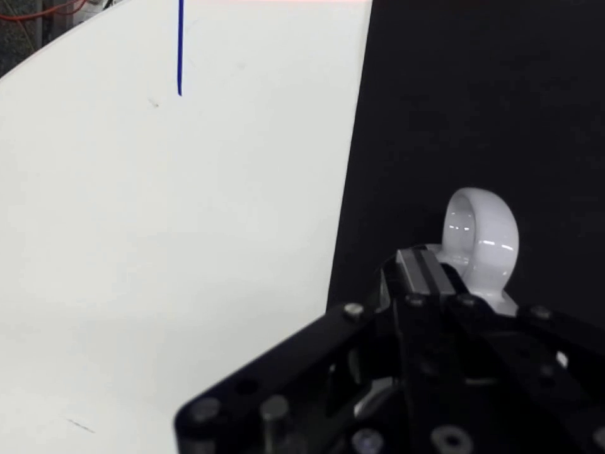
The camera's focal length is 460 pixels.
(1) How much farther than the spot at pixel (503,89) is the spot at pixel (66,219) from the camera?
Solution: 62 millimetres
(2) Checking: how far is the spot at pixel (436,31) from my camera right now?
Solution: 239 millimetres
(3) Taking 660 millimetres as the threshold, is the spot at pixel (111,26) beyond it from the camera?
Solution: no
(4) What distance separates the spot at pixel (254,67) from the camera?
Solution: 259 millimetres
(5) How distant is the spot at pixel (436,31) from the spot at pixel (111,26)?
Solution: 178 millimetres
